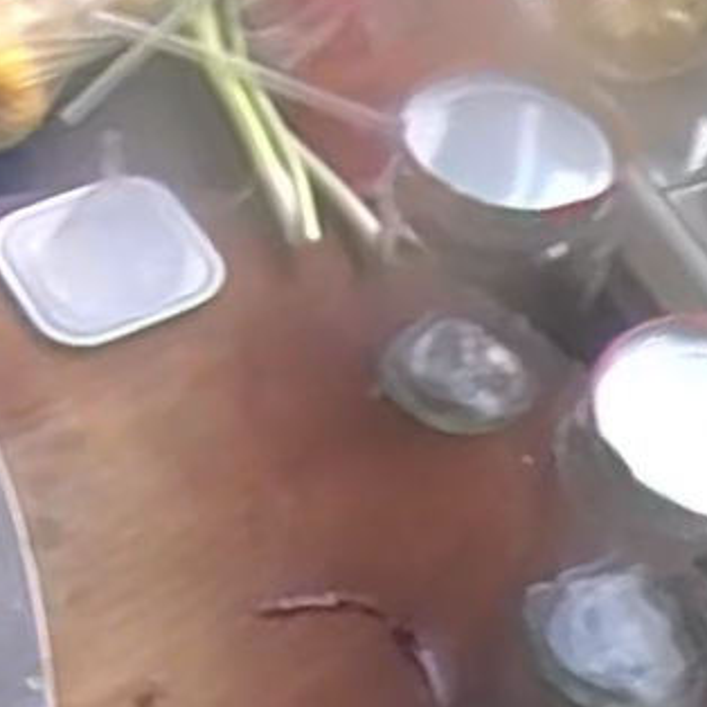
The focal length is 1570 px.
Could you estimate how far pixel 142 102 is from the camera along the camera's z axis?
2.602 feet

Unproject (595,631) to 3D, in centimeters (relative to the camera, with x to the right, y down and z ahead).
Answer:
(9.0, 10.4, 59.7)

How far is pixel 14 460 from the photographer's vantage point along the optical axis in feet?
2.167

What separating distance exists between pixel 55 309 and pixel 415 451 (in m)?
0.173

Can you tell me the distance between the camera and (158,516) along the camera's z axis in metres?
0.645

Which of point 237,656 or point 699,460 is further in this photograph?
point 237,656

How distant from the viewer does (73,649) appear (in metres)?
0.599

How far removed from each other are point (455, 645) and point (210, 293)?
0.207 metres

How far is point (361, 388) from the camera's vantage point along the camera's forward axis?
70.1 cm

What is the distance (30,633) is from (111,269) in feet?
0.609

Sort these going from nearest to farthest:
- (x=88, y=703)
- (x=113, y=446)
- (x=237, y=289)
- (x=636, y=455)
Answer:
(x=636, y=455) → (x=88, y=703) → (x=113, y=446) → (x=237, y=289)

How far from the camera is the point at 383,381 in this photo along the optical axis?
0.700m

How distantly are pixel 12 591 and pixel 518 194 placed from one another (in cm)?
24.5

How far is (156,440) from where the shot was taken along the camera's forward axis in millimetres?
672

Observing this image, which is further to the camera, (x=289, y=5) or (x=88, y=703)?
(x=289, y=5)

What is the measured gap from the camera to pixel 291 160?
784mm

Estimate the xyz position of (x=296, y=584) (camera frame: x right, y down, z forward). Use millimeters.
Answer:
(-23, 93, 631)

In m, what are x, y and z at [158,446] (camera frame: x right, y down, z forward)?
(-0.083, 0.040, 0.669)

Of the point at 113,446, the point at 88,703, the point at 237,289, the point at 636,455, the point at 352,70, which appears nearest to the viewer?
the point at 636,455

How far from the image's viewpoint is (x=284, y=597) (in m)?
0.627

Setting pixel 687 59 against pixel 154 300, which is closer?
pixel 154 300

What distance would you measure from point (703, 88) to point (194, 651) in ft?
1.259

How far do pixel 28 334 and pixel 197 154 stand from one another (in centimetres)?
13.3
